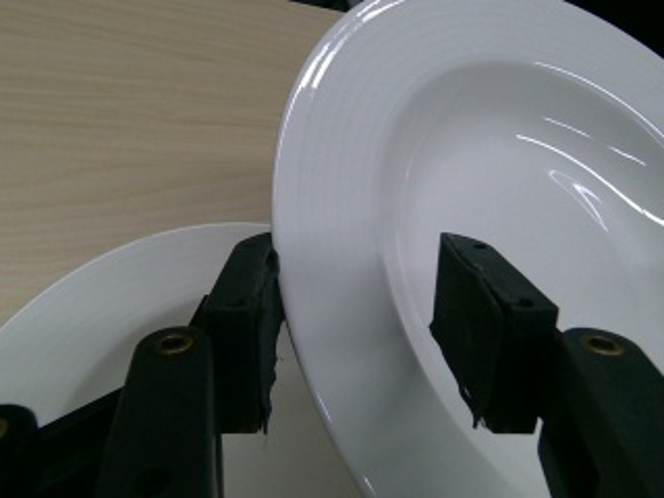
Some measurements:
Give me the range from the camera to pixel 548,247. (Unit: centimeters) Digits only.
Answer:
17.0
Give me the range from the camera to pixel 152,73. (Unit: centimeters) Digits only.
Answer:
30.3
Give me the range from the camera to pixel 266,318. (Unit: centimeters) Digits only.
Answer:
8.0
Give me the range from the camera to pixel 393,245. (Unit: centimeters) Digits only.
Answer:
12.2
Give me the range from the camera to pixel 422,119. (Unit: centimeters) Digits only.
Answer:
14.2
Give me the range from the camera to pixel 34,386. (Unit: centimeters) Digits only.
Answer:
14.0
